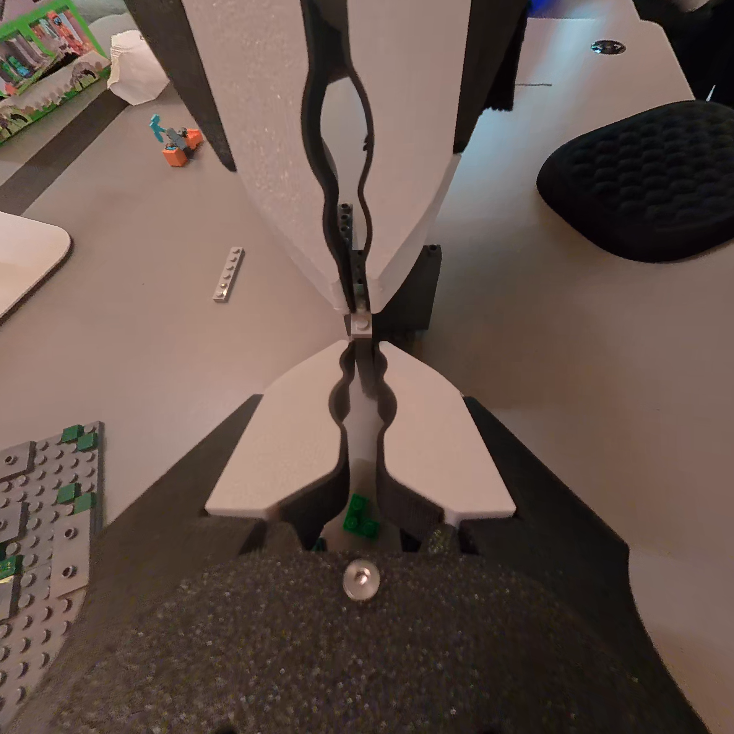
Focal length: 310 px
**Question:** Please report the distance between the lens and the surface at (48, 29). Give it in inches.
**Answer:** 13 inches.

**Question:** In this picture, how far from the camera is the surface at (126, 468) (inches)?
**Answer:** 6 inches.

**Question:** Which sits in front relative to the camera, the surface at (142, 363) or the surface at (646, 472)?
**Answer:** The surface at (646, 472).

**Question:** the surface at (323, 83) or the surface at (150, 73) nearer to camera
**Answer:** The surface at (323, 83).

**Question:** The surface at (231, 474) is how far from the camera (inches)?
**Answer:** 3 inches.

